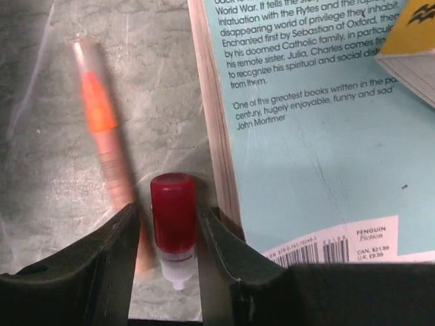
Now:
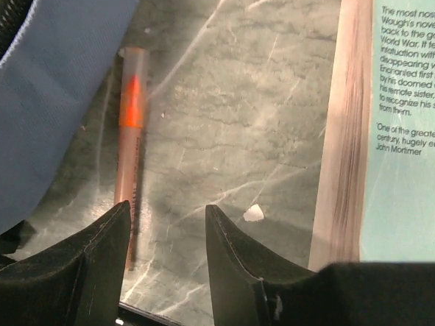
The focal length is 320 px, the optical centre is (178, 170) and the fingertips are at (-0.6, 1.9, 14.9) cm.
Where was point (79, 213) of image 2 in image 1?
out of view
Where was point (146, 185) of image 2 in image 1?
[48, 204]
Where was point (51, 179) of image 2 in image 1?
out of view
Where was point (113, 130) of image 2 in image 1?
out of view
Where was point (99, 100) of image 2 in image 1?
out of view
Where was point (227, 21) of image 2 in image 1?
[70, 13]
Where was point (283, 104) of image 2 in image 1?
[155, 89]
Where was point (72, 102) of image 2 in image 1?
out of view
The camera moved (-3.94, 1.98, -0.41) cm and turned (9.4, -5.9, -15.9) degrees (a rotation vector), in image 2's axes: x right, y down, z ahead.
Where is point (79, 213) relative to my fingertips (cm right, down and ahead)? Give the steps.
Match in image 1: out of view, so can't triangulate
Estimated depth ≈ 18.1 cm
Right of the camera = (x - centre x) × depth / focal length = (79 - 178) × 18.1 / 320 = -5.6 cm
Down from the camera = (y - centre y) × depth / focal length = (213 - 170) × 18.1 / 320 = 2.4 cm
Offset = (right, down, depth) - fingertips = (-5.6, 2.4, 18.1) - (-0.6, 1.9, 14.9) = (-5.0, 0.5, 3.2) cm
Would the fingertips close on that exact spot? no
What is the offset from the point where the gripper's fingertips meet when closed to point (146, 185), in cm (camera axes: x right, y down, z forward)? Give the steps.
Match in image 1: (48, 204)
Lens distortion: small
Corrected for the turn = (48, 204) rotated by (-9.4, 5.9, 15.9) degrees = (71, 223)
Shift in x = 71 - 146 = -75 px
Pixels from centre = 71 - 178 = -107 px
Depth = (focal length × move right - pixels from centre × move ahead) / shift = (320 × (-3.94) - (-107) × (-0.41)) / (-75) = (-1260.8 - 43.87) / (-75) = -1304.67 / (-75) = 17.4 cm
Right of the camera = (x - centre x) × depth / focal length = (146 - 178) × 17.4 / 320 = -1.7 cm
Down from the camera = (y - centre y) × depth / focal length = (185 - 170) × 17.4 / 320 = 0.8 cm
Offset = (right, down, depth) - fingertips = (-1.7, 0.8, 17.4) - (-0.6, 1.9, 14.9) = (-1.1, -1.1, 2.5) cm
Would the fingertips close on that exact spot? no
